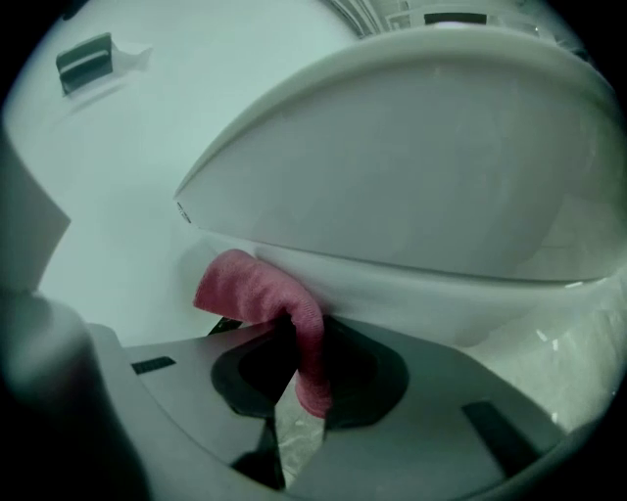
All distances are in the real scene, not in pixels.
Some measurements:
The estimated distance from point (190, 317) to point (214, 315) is 8.0 centimeters.
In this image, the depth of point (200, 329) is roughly 38.8 centimeters.
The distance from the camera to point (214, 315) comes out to 42.8 centimeters.
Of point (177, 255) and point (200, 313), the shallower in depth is point (177, 255).
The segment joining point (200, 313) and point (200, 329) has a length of 5.9 centimeters.
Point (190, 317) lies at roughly 36.7 centimeters from the camera.
